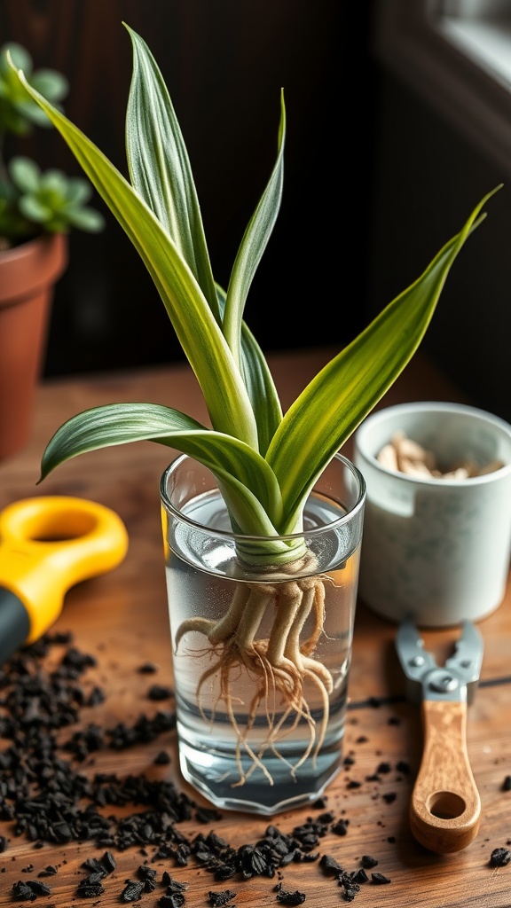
how long the glass rim in real life
[A] 7.6 cm
[B] 4.2 cm
[C] 2.3 cm
[A] 7.6 cm
what is distance of the glass base to the camera
[A] 217.1 cm
[B] 68.6 cm
[C] 122.0 cm
[B] 68.6 cm
What would a ruler say the glass base is, lengthwise?
[A] 24.1 cm
[B] 12.2 cm
[C] 6.1 cm
[D] 48.0 cm
[C] 6.1 cm
Planning a pinch grasp on the plant root: how wide is it?
[A] 5.7 cm
[B] 10.7 cm
[C] 3.0 cm
[D] 20.2 cm
[A] 5.7 cm
Compute the norm of the vector from the pruning shears @ column 443, row 739 to the clear drinking glass @ column 261, row 643.
[A] 5.3 cm
[B] 10.2 cm
[B] 10.2 cm
